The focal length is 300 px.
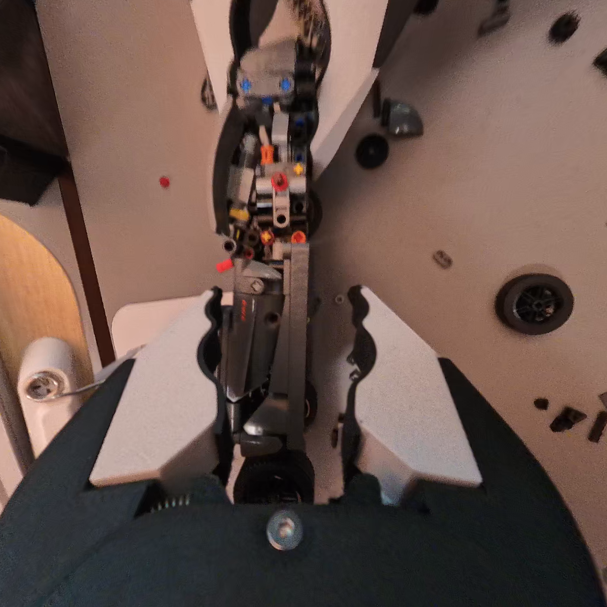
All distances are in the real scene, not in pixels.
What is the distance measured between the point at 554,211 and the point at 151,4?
35.2cm

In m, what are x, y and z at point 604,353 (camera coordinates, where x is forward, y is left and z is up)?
(0.228, -0.216, -0.038)

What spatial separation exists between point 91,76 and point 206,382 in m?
0.34

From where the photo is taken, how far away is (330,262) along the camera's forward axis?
255mm

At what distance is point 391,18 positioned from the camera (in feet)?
0.38

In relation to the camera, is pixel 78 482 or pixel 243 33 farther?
pixel 243 33

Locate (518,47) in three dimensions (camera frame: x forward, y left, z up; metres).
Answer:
(0.217, -0.140, 0.167)

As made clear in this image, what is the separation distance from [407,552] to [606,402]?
278 mm

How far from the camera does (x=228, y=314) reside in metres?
0.14

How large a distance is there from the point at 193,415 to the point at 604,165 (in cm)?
29.1

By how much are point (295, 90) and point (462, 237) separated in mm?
166

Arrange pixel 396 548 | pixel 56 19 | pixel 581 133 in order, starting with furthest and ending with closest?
1. pixel 56 19
2. pixel 581 133
3. pixel 396 548

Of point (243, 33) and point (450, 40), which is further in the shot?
point (450, 40)

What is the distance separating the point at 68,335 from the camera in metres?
0.12

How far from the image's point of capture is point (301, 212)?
0.16 meters

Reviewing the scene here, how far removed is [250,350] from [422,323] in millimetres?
160

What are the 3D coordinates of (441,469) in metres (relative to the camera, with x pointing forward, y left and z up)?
(0.061, -0.028, -0.034)

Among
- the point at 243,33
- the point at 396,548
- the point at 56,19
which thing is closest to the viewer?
the point at 396,548

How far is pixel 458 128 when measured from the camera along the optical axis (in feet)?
0.75

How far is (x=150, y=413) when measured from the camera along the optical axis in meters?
0.07

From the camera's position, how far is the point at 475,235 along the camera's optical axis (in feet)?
0.77

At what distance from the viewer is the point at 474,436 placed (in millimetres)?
69

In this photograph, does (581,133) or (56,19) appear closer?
(581,133)
